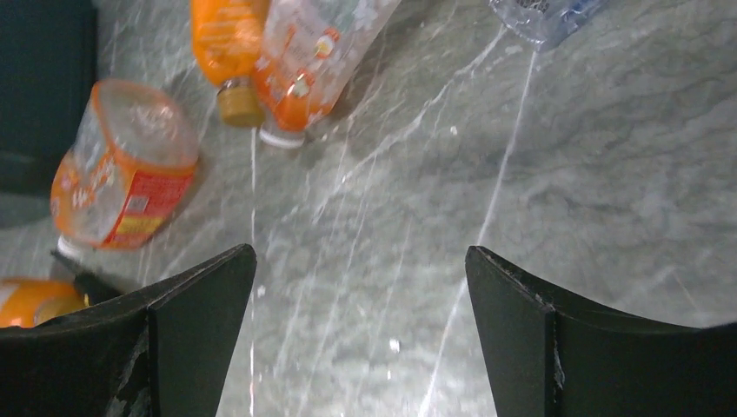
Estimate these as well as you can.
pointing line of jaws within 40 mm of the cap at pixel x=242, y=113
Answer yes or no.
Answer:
no
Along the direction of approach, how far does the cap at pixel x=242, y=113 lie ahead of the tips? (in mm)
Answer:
137
